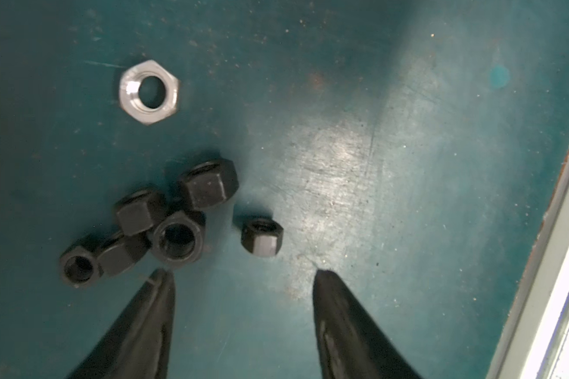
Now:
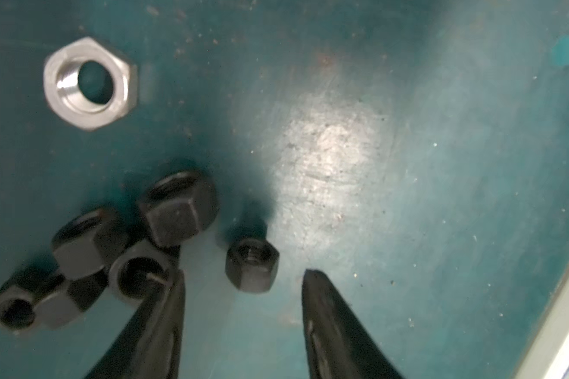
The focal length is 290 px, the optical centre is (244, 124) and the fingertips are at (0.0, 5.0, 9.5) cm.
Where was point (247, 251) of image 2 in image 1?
[258, 226]
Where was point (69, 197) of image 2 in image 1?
[123, 178]
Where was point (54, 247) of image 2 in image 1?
[117, 209]
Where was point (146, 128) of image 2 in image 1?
[184, 127]
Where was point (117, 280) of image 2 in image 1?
[158, 242]
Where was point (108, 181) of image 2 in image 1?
[153, 167]
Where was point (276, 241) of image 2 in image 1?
[281, 222]
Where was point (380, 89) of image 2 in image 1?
[359, 102]
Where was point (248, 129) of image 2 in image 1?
[260, 130]
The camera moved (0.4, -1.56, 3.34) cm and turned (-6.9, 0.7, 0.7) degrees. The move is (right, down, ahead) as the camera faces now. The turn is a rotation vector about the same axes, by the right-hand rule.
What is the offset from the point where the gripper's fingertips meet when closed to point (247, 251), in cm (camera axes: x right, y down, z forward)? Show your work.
In image 1: (258, 226)
Lens distortion: small
Without the rotation = (258, 226) rotated by (6.9, -0.7, -0.7) degrees = (255, 188)
Disparity in y = 188 - 251 = -63 px
Pixels from centre = 188 - 124 = 64 px
Depth = (focal length * move down - pixels from centre * move ahead) / disparity = (290 * (-1.56) - 64 * 3.34) / (-63) = (-452.4 - 213.76) / (-63) = -666.16 / (-63) = 10.6 cm
Right of the camera ≈ 0.1 cm
Down from the camera ≈ 4.4 cm
Offset = (right, down, depth) - fingertips = (0.1, 4.4, 10.6) - (0.0, 5.0, 9.5) = (0.1, -0.6, 1.1) cm
Between the fingers? maybe
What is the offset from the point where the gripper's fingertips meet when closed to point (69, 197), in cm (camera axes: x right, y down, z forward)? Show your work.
In image 1: (123, 178)
Lens distortion: small
Without the rotation = (123, 178) rotated by (6.9, -0.7, -0.7) degrees = (121, 144)
Disparity in y = 144 - 197 = -53 px
Pixels from centre = 144 - 124 = 20 px
Depth = (focal length * move down - pixels from centre * move ahead) / disparity = (290 * (-1.56) - 20 * 3.34) / (-53) = (-452.4 - 66.8) / (-53) = -519.2 / (-53) = 9.8 cm
Right of the camera ≈ -5.9 cm
Down from the camera ≈ 2.3 cm
Offset = (right, down, depth) - fingertips = (-5.9, 2.3, 9.8) - (0.0, 5.0, 9.5) = (-5.9, -2.7, 0.3) cm
Between the fingers? no
